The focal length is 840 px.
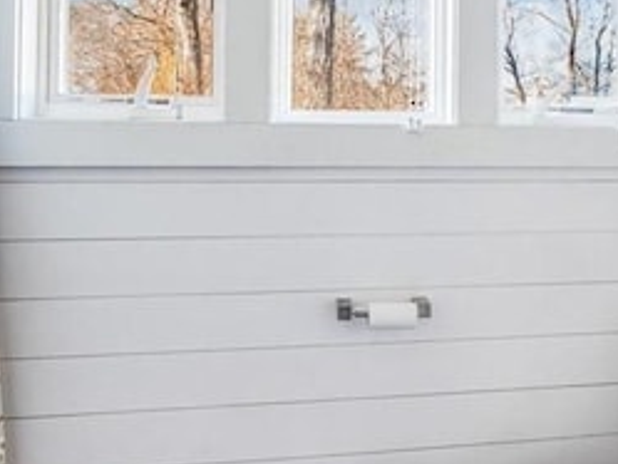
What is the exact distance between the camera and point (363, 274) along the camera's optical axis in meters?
1.83

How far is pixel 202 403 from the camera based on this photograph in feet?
6.09

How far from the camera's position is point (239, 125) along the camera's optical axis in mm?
1784

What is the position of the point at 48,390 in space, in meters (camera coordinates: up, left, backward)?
(-0.31, 0.50, -1.86)

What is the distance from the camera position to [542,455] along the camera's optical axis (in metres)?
1.87

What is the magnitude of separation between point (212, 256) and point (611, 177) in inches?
35.0

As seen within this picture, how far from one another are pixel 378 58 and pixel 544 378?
81 cm

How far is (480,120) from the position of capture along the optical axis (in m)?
1.80

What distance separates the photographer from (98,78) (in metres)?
1.89

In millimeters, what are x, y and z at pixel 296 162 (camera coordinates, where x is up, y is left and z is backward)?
(148, 21, -1793)

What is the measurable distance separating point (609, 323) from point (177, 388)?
942mm

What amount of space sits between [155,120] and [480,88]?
685 millimetres

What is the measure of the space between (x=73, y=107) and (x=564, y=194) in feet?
3.51

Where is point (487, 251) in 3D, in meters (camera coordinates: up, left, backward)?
(-0.04, -0.39, -1.83)

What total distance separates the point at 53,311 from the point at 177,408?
315 mm

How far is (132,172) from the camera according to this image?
71.1 inches

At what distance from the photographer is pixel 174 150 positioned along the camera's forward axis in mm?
1784

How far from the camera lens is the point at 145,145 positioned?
178cm
